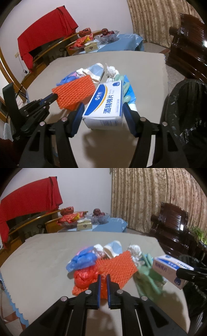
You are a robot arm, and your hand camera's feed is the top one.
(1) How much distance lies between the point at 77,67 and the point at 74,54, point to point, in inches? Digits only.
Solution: 13.9
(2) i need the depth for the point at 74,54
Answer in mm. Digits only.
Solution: 761
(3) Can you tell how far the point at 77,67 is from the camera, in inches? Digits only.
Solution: 19.8
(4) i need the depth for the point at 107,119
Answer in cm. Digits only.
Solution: 9.4
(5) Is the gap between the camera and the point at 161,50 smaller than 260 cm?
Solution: yep
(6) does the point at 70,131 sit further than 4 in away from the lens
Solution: nope
